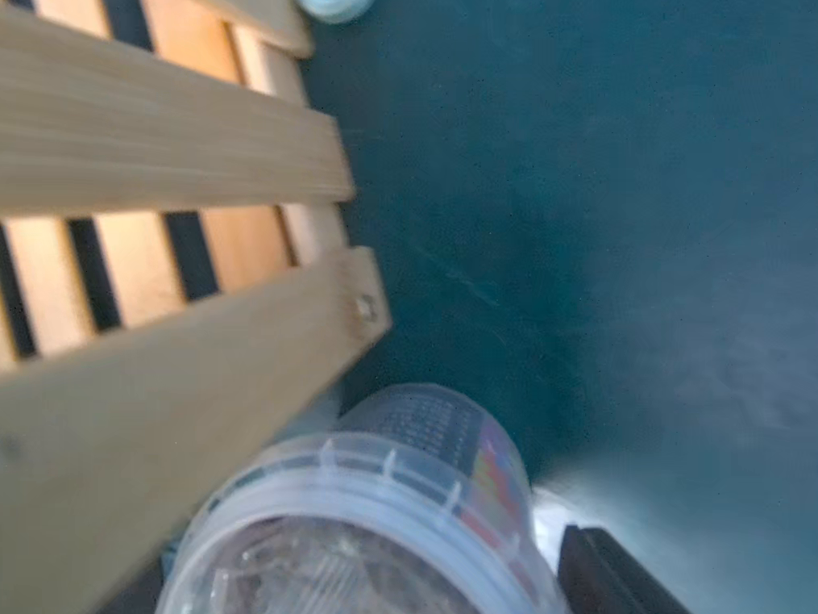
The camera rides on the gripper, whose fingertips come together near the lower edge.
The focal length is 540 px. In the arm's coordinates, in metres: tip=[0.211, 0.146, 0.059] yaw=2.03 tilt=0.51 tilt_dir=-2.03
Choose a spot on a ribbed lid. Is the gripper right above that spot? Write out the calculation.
Ribbed lid: pixel (357, 603)
Going straight down, the gripper lands at: (355, 570)
Offset right in the picture ~ 0.004 m
Offset up in the picture ~ 0.004 m
Picture right, in the arm's axes = (cos(yaw), sin(yaw)) = (cos(2.03), sin(2.03)) = (-0.443, 0.896)
Picture up, in the arm's axes = (-sin(yaw), cos(yaw)) = (-0.896, -0.443)
Move = offset right * picture right + offset up * picture up = 0.004 * (-0.443, 0.896) + 0.004 * (-0.896, -0.443) = (-0.005, 0.002) m
Goal = tip + move = (0.211, 0.146) + (-0.005, 0.002) = (0.206, 0.148) m
Distance to move = sqrt((-0.005)**2 + 0.002**2) = 0.005 m
Lined up (within 0.02 m)? 0.005 < 0.02, so yes
